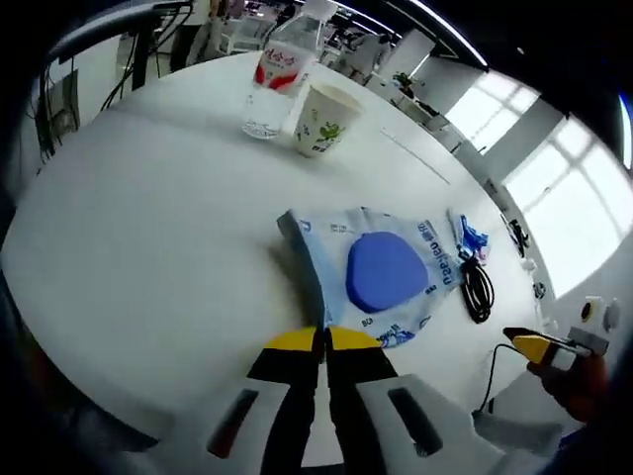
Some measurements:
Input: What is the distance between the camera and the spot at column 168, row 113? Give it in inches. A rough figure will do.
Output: Roughly 7 inches.
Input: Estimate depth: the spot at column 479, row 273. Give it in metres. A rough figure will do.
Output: Approximately 0.30 metres.
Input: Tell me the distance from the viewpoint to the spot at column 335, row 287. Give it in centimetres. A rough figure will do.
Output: Looks like 15 centimetres.
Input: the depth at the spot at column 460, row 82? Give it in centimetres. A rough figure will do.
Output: Estimated at 304 centimetres.
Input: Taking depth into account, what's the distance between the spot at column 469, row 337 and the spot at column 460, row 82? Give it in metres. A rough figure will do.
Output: Somewhere around 5.51 metres.
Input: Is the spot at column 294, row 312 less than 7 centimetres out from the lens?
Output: nope
